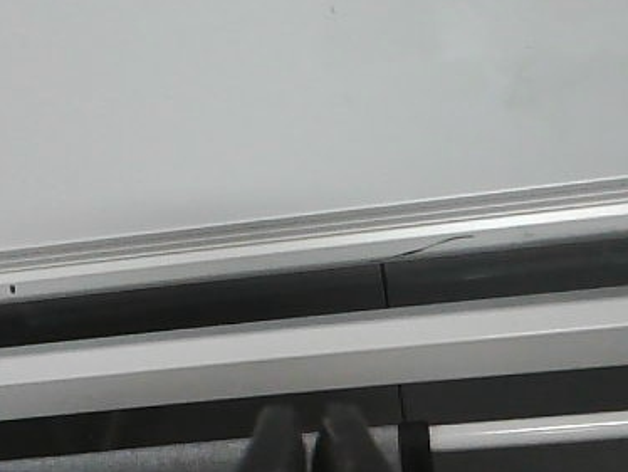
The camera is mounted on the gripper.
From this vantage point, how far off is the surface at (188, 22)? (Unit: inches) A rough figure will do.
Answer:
9 in
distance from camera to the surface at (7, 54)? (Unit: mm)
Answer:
228 mm
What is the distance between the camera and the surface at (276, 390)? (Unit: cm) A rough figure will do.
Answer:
30 cm
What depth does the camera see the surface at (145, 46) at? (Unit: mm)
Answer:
225 mm
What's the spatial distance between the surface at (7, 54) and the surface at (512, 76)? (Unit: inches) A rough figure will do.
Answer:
5 in
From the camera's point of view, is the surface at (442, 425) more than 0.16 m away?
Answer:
yep
